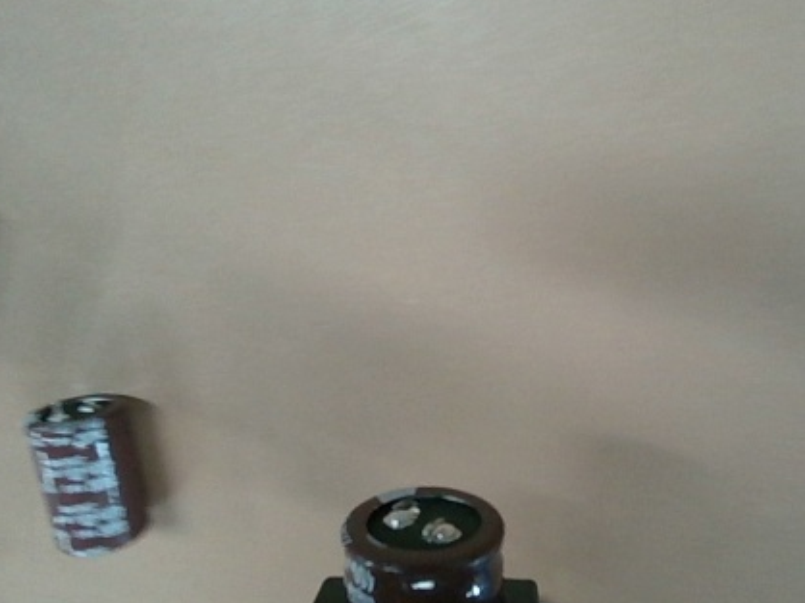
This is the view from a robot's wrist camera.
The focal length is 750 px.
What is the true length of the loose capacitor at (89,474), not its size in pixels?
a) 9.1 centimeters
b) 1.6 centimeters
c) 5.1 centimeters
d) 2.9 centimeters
c
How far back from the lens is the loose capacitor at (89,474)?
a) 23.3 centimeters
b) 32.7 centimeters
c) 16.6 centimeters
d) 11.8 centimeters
a
